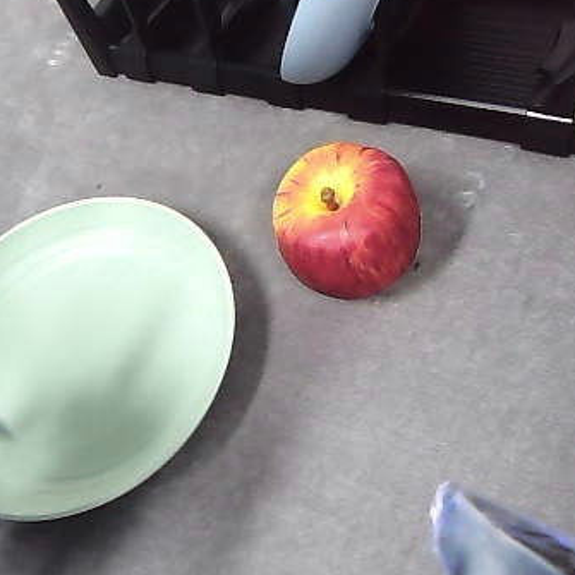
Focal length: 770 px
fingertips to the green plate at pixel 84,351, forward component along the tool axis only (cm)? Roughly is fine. 31
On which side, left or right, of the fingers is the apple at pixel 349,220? right
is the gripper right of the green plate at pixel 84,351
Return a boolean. true
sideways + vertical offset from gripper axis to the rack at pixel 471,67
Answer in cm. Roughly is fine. 17 right, 7 up
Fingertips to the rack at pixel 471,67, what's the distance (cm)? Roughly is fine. 39
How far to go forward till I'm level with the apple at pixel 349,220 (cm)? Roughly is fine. 23
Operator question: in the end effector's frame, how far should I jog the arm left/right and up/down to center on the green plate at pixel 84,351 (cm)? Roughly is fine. 5 left, 9 down
